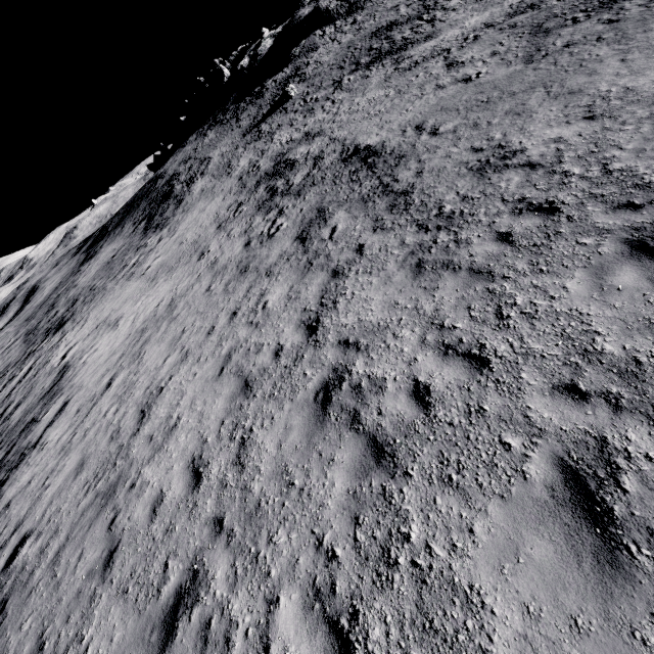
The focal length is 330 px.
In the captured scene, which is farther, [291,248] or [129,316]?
[129,316]

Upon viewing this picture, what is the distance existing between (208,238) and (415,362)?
62.0ft

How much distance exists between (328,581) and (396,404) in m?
2.63

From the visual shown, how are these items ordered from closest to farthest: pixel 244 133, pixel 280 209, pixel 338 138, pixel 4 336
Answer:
pixel 280 209, pixel 338 138, pixel 244 133, pixel 4 336

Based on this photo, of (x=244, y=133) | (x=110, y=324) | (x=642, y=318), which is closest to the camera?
(x=642, y=318)

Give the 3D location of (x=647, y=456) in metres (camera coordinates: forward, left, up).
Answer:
(3.48, -3.41, -1.37)

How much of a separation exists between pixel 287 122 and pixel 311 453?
35636 millimetres

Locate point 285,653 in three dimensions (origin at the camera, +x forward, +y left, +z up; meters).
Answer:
(3.88, 0.49, -3.87)

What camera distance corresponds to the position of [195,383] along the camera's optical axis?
9359 mm

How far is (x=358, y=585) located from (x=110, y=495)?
6.73 m

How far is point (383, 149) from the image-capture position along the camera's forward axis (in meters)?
15.4

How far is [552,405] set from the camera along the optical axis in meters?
4.29

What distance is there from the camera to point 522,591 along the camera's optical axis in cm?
325

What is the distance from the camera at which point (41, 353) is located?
23.2 m

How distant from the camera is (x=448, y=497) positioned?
4152mm

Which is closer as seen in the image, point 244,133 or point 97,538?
point 97,538

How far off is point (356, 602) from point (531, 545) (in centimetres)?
210

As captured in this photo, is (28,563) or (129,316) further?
(129,316)

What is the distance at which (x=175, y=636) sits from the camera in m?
4.68

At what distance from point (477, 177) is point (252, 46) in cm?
7519

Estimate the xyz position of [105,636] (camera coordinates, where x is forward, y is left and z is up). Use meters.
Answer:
(5.25, 3.55, -4.96)

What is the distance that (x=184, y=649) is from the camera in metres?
4.49

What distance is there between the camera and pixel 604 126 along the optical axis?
26.3 ft
